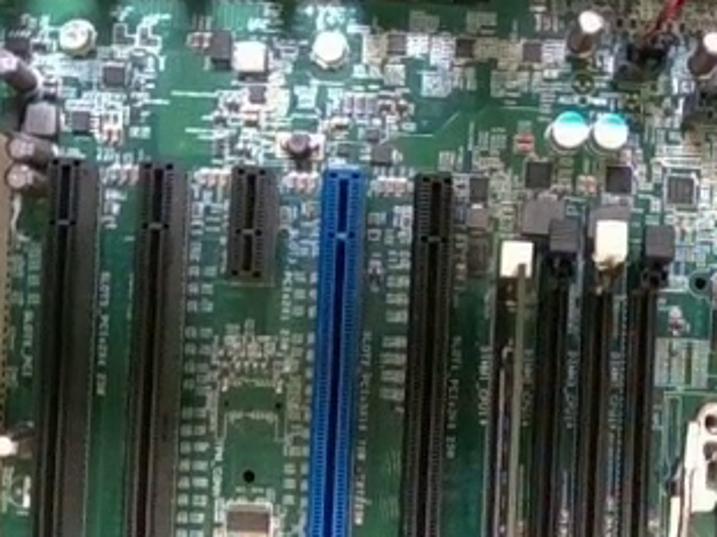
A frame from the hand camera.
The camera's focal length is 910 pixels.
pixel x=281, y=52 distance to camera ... 21.9 cm
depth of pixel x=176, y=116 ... 21.9 cm
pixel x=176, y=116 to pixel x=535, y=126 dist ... 8.3 cm
